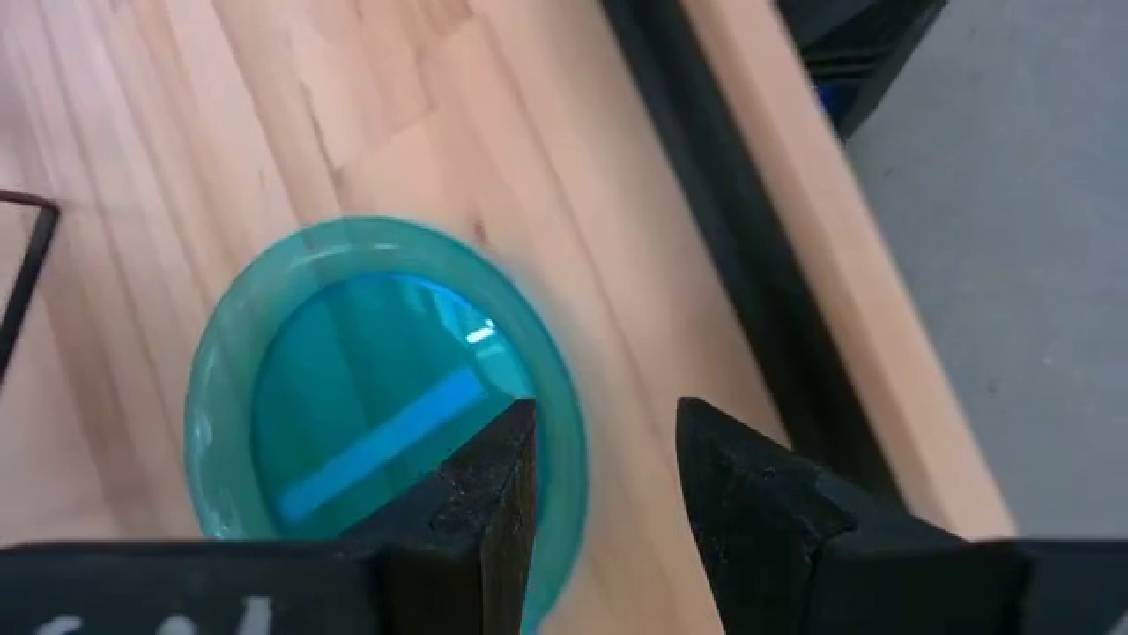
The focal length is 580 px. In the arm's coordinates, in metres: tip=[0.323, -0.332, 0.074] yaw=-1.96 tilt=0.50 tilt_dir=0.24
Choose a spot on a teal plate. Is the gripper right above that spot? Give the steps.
Teal plate: pixel (378, 343)
Going straight down, the gripper lands at: (668, 391)
Offset right in the picture ≈ -0.104 m
Offset up in the picture ≈ 0.015 m
Picture right, in the arm's axes = (cos(yaw), sin(yaw)) = (cos(-1.96), sin(-1.96)) = (-0.379, -0.925)
Picture up, in the arm's axes = (-sin(yaw), cos(yaw)) = (0.925, -0.379)
Move = offset right × picture right + offset up × picture up = -0.104 × (-0.379, -0.925) + 0.015 × (0.925, -0.379) = (0.053, 0.091) m
Goal = tip + move = (0.323, -0.332) + (0.053, 0.091) = (0.376, -0.241) m
Length of the move = √(0.053² + 0.091²) = 0.105 m
Lined up (within 0.02 m)? 0.105 ≥ 0.02, so no
